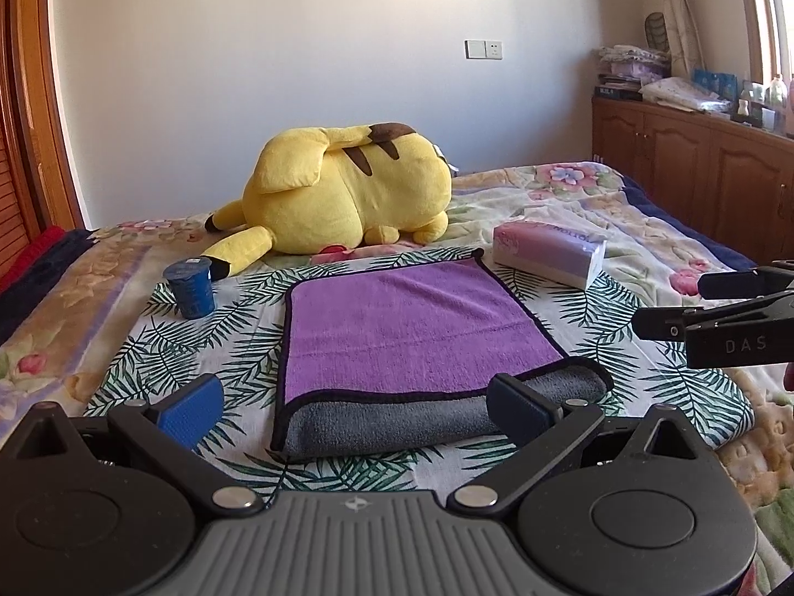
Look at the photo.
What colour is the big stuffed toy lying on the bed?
The stuffed toy is mostly yellow, with some brown and black markings.
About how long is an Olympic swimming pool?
50 metres
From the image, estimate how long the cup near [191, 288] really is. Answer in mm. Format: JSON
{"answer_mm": 82}
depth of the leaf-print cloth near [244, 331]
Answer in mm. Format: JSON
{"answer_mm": 485}
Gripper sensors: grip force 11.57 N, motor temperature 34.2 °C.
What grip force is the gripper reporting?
The gripper is reporting a grip force of 11.57 N.
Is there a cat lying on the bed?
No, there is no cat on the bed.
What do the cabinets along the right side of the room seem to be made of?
They seem to be made of wood.
